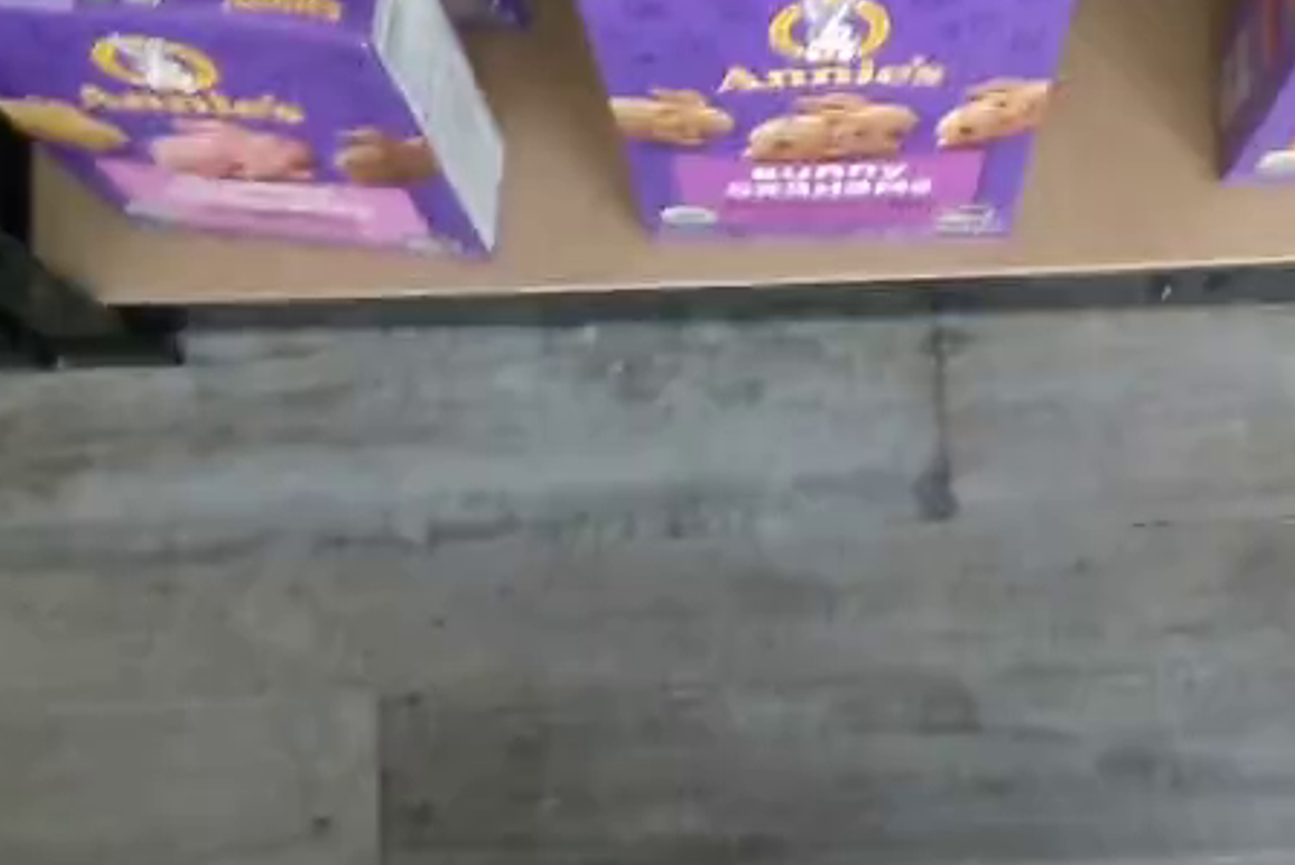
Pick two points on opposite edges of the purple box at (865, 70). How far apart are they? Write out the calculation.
Actual span ≈ 13.5 cm
Edges: (602, 70), (1053, 70)
Span in the image = 1053 - 602 = 451 px
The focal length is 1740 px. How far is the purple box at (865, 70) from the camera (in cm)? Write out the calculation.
Distance = focal length × actual span / span in the image = 1740 × 13.5 / 451 = 52.1 cm
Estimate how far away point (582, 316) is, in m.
0.74
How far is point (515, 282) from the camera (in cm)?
67.0
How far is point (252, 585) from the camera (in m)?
0.73
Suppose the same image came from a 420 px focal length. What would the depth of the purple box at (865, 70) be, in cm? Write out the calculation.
Distance = focal length × actual span / span in the image = 420 × 13.5 / 451 = 12.6 cm
